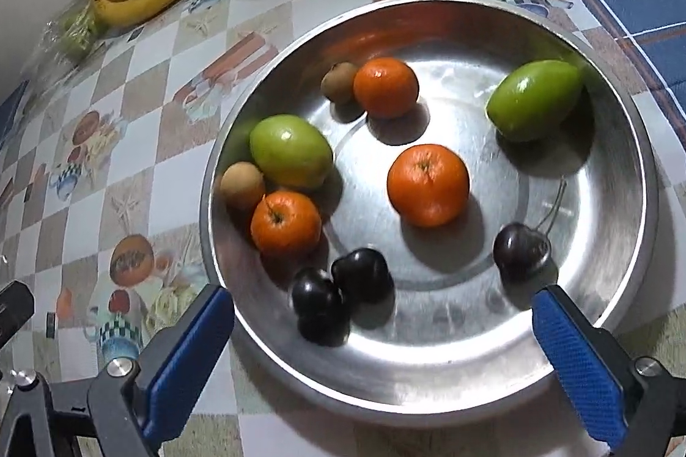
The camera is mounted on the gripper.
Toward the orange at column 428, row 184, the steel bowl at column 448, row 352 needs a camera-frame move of 1.1 centimetres left, 7.9 centimetres up and 0.2 centimetres forward.
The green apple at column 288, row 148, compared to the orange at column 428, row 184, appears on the left side in the image.
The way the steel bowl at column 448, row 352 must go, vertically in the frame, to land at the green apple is up.
